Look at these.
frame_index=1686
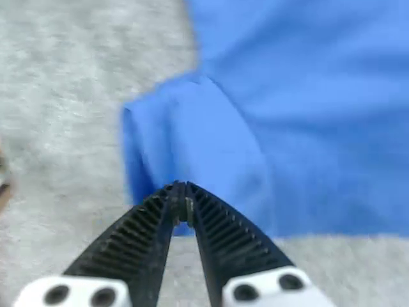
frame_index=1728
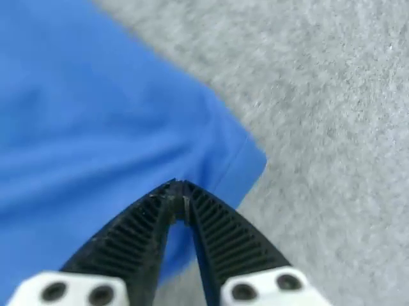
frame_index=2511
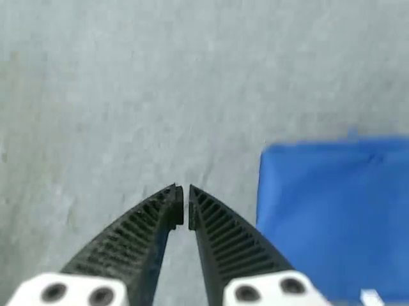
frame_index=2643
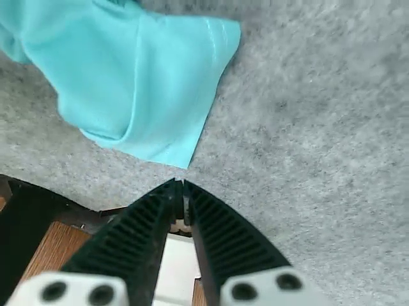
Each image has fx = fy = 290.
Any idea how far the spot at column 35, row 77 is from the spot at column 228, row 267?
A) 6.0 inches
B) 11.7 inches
A

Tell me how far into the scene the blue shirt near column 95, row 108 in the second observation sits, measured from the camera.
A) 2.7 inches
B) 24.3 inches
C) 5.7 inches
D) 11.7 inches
C

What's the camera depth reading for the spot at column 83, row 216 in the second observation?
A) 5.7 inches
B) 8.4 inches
A

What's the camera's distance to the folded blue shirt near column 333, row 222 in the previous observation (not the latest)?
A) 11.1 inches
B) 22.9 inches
A

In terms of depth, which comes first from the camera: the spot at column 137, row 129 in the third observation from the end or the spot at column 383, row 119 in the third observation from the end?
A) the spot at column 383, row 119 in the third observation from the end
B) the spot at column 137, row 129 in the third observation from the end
B

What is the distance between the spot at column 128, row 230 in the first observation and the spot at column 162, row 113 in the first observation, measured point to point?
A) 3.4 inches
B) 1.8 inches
A

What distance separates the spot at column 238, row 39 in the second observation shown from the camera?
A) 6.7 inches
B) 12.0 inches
A

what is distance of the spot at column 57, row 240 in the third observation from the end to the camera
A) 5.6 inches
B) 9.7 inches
A

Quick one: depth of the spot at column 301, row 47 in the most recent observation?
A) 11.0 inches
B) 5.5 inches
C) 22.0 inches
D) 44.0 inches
B

